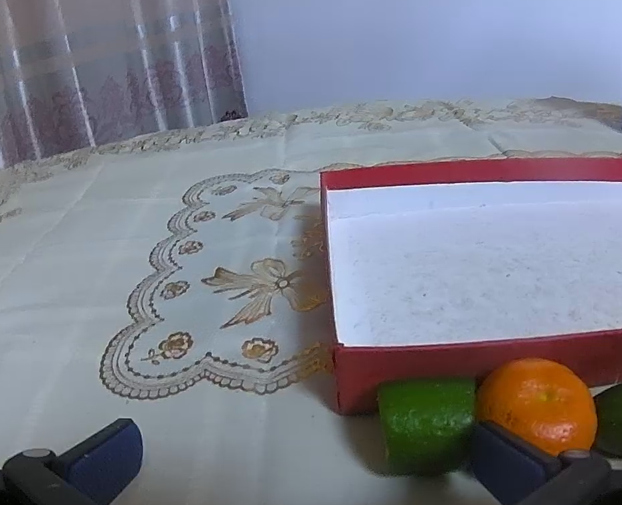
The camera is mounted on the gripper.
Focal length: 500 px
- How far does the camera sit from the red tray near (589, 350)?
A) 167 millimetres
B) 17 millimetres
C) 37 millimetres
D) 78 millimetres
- A
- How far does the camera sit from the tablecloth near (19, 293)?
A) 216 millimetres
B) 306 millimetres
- B
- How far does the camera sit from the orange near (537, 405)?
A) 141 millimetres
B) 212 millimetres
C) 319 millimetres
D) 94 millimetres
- A
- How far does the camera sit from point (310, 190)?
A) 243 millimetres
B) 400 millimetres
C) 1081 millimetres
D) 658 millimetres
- B
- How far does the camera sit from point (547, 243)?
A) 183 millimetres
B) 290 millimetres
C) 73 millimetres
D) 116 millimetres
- B
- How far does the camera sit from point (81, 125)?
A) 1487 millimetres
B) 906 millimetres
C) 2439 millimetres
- B
